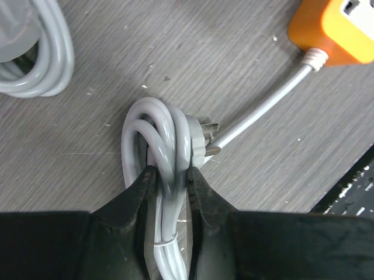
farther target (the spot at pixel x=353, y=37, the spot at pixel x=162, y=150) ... the spot at pixel x=353, y=37
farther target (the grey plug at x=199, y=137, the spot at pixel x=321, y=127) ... the spot at pixel x=321, y=127
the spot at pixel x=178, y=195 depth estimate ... 0.135 meters
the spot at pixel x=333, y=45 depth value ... 0.155 meters
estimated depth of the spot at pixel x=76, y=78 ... 0.149 meters
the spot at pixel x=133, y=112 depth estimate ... 0.144 meters
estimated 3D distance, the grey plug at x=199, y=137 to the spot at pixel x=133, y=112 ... 0.041 meters
